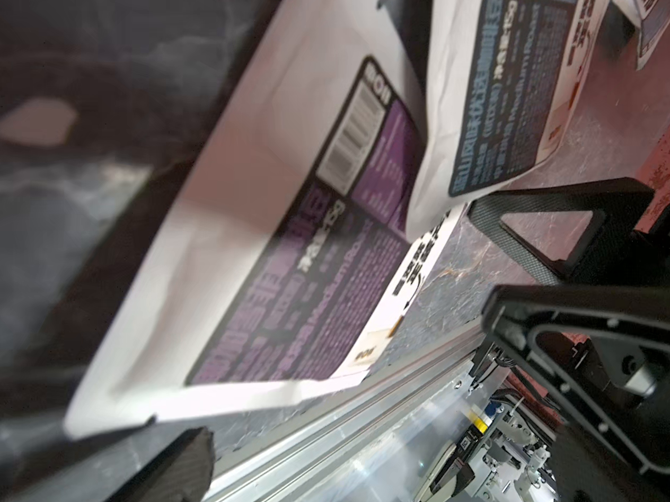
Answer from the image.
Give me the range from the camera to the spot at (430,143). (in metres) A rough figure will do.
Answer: 0.10
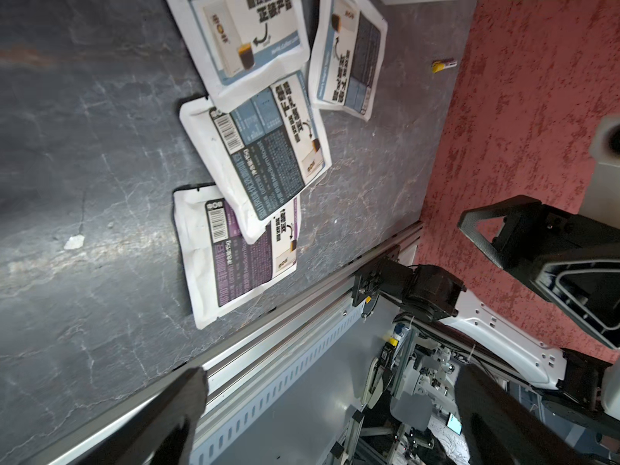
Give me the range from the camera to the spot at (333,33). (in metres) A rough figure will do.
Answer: 0.22
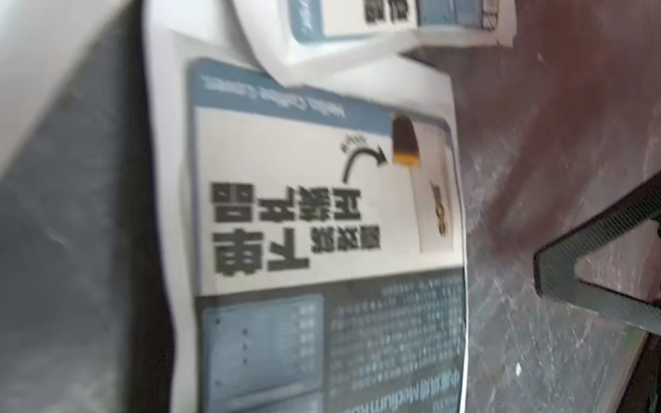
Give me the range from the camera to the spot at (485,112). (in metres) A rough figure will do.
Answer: 0.19
